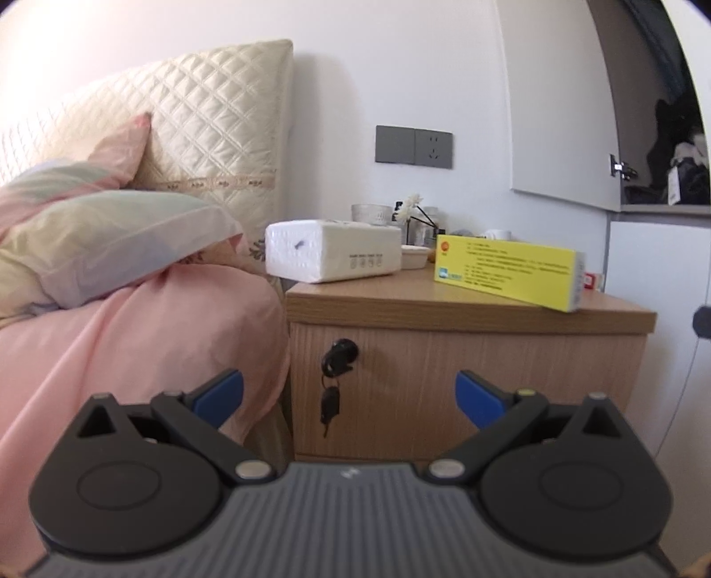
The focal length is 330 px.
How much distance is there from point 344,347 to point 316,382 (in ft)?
0.17

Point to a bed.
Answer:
(133, 320)

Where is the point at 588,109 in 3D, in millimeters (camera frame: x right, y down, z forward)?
(621, -489, 592)

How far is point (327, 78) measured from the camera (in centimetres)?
63.6

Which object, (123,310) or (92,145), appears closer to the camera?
(123,310)

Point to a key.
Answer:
[331, 403]

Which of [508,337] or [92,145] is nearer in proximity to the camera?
[508,337]

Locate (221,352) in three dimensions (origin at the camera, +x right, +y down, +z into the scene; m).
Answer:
(-0.134, 0.058, 0.313)

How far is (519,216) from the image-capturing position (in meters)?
0.69

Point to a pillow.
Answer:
(111, 245)

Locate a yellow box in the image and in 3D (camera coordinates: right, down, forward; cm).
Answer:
(507, 271), at (14.6, -2.2, 28.6)

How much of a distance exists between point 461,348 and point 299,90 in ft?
2.20

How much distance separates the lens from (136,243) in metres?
0.29

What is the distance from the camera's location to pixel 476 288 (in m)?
0.32

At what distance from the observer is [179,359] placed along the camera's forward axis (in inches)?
9.65

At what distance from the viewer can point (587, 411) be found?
0.232 ft

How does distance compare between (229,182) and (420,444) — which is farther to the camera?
(229,182)

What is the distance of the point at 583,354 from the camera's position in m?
0.27

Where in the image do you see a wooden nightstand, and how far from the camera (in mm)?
[467,307], 263 mm

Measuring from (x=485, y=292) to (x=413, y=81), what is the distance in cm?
58.8

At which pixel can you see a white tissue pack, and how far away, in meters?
(331,251), 0.305 meters

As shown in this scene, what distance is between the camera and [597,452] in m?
0.05

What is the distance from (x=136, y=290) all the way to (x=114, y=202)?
11.0 cm
